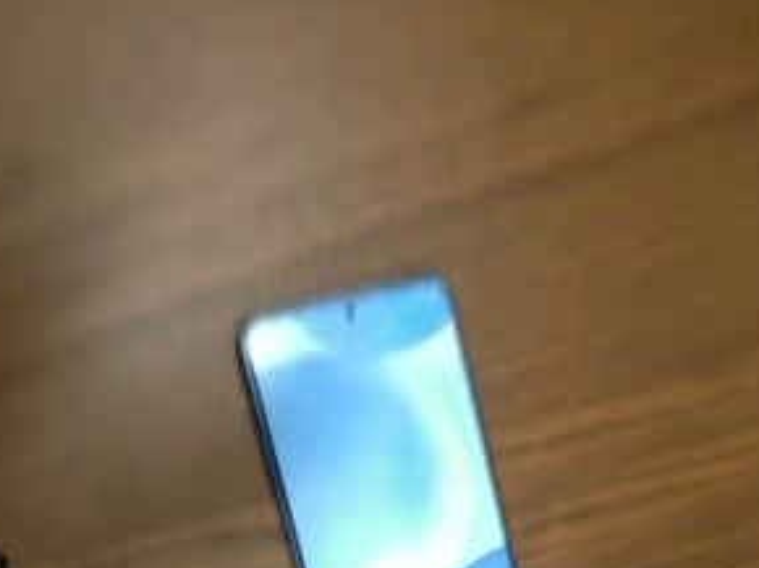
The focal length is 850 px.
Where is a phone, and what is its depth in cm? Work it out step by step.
Position in the image: (359, 383)
Opposite edges: (295, 545), (498, 495)
Size in pixels = √((498 − 295)² + (545 − 495)²) = 209 px
Actual size ≈ 7.4 cm
Distance from the camera = focal length × actual size / size in pixels = 850 × 7.4 / 209 = 30.1 cm
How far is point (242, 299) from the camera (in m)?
0.282
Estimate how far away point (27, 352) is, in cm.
25.8
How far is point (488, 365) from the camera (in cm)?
31.5
